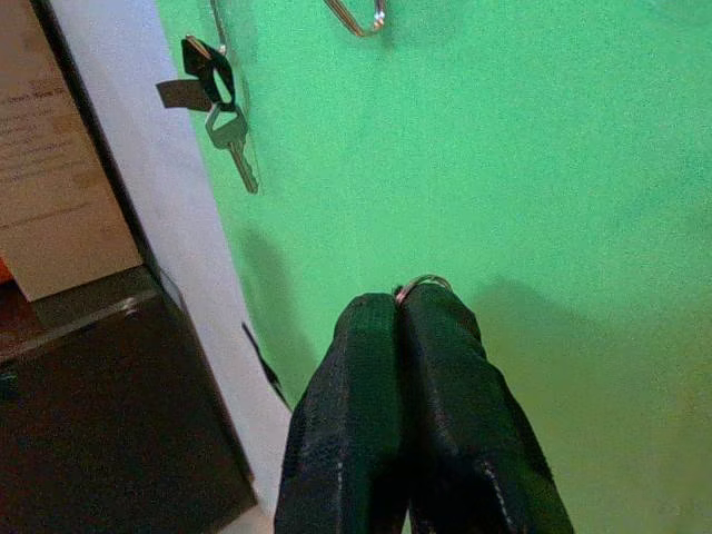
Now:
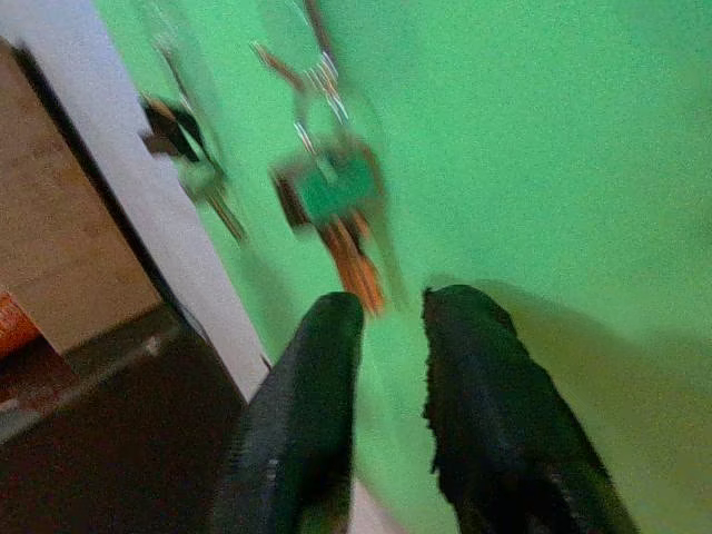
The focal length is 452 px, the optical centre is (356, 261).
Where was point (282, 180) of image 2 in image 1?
moved
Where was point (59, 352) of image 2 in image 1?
[29, 299]
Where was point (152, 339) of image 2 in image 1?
[127, 298]
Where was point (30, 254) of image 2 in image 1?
[15, 195]
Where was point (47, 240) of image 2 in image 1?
[34, 184]
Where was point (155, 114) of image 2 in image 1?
[191, 59]
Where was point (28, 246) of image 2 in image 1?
[14, 186]
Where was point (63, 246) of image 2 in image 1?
[50, 192]
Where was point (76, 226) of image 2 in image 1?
[66, 174]
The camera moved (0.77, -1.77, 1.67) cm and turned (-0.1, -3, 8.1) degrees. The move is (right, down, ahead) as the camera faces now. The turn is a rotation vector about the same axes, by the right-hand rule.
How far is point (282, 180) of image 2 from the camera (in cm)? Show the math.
In image 1: it moved, so can't triangulate
Depth ≈ 10.1 cm
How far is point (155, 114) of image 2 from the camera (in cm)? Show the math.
In image 1: (191, 59)
Lens distortion: small
Without the rotation = (191, 59) rotated by (0.1, 3, -8.1) degrees = (191, 85)
Parallax in x = 191 - 155 = 36 px
Pixels from centre = 191 - 356 = -165 px
Depth = (focal length × move right - pixels from centre × move ahead) / parallax = (452 × 0.77 - (-165) × 1.67) / 36 = (348.04 - (-275.55)) / 36 = 623.59 / 36 = 17.3 cm
